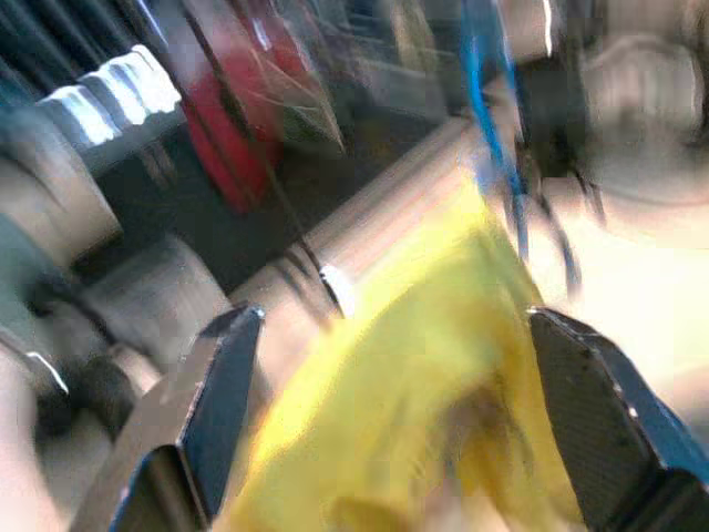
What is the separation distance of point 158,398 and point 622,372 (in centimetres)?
8.0

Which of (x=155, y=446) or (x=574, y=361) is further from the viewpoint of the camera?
(x=574, y=361)

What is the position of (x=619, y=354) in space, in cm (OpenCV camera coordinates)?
(5.0, 1.7, 8.4)

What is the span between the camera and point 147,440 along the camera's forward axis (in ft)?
0.220

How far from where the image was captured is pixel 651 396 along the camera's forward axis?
0.243ft

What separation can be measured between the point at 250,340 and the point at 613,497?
7.7 cm

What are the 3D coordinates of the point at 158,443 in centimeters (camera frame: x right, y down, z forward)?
(-2.9, 2.6, 6.6)

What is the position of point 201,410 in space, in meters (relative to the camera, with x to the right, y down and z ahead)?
(-0.025, 0.024, 0.074)

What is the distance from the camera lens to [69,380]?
0.875 metres

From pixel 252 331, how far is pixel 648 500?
0.081 m

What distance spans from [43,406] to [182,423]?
1.004 meters

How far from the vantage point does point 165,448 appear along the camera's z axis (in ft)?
0.216

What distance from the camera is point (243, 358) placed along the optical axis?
0.097m

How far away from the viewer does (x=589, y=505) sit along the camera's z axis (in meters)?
0.084

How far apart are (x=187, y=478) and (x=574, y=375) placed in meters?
0.073

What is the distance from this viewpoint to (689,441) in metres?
0.066

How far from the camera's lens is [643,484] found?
0.225 feet

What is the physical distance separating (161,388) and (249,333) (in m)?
0.027

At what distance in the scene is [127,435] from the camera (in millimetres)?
70
